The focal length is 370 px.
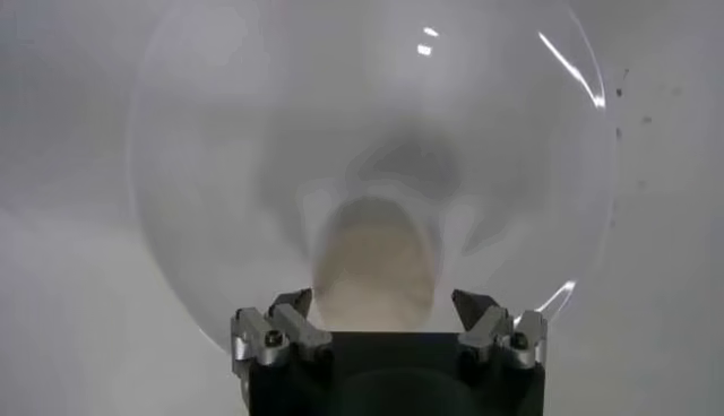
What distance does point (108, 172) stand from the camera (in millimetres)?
238

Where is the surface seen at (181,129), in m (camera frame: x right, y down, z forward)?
(-0.118, -0.051, 0.235)

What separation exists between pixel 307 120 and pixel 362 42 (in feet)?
0.213

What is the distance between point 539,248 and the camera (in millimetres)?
272

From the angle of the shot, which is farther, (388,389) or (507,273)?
(507,273)

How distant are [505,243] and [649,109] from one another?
0.504 ft

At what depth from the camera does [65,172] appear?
0.770 ft

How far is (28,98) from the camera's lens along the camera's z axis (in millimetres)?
231

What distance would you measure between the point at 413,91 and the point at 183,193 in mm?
168

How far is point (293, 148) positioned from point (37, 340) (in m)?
0.205

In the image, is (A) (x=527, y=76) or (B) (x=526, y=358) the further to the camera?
(A) (x=527, y=76)

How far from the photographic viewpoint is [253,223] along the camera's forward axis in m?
0.249

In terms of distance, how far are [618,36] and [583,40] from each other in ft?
0.101

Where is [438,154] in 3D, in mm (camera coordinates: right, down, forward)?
(51, -39, 261)

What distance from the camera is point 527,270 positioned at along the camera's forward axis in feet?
0.893

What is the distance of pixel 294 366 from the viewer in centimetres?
13.9

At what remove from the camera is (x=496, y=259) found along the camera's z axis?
0.270 metres

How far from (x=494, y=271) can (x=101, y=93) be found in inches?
11.52

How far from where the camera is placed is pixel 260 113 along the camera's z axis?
0.802 feet

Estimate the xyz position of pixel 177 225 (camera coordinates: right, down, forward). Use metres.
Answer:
(-0.123, 0.010, 0.240)
